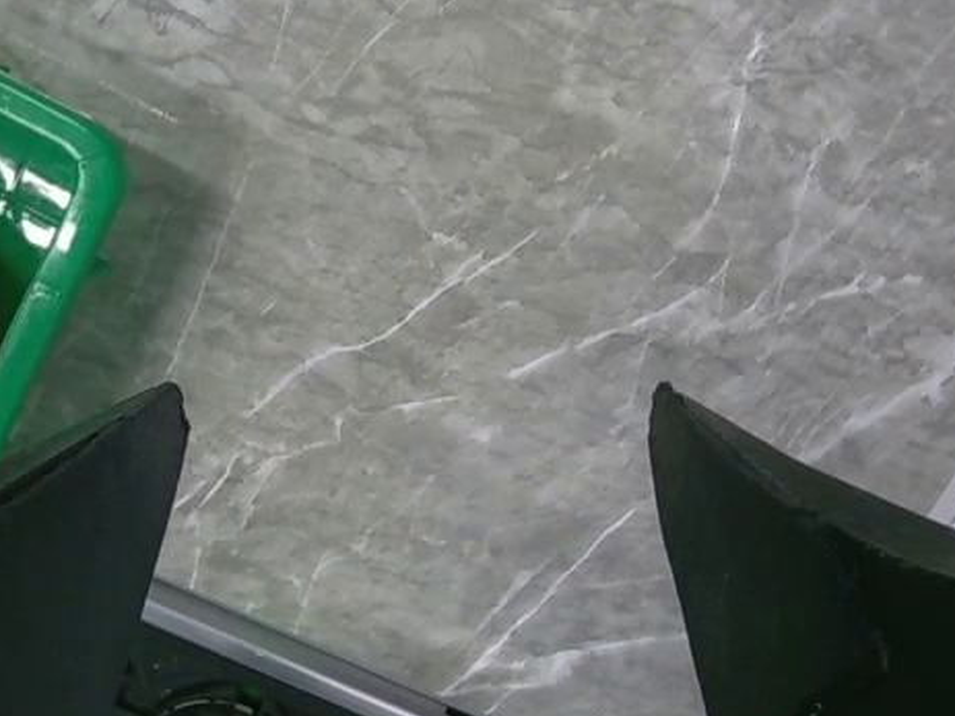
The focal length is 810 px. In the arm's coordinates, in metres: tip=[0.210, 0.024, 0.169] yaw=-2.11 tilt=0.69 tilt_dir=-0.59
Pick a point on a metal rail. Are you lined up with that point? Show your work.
Metal rail: at (361, 677)
Where the gripper would land if lowered straight down: (412, 274)
Error right in the picture ≈ -0.022 m
Error up in the picture ≈ -0.172 m
Picture right, in the arm's axes = (cos(yaw), sin(yaw)) = (cos(-2.11), sin(-2.11)) = (-0.513, -0.858)
Picture up, in the arm's axes = (-sin(yaw), cos(yaw)) = (0.858, -0.513)
Move = error right × picture right + error up × picture up = -0.022 × (-0.513, -0.858) + (-0.172) × (0.858, -0.513) = (-0.136, 0.107) m
Goal = tip + move = (0.210, 0.024) + (-0.136, 0.107) = (0.074, 0.131) m
Length of the move = √((-0.136)² + 0.107²) = 0.173 m
Lined up (within 0.02 m)? 0.173 ≥ 0.02, so no
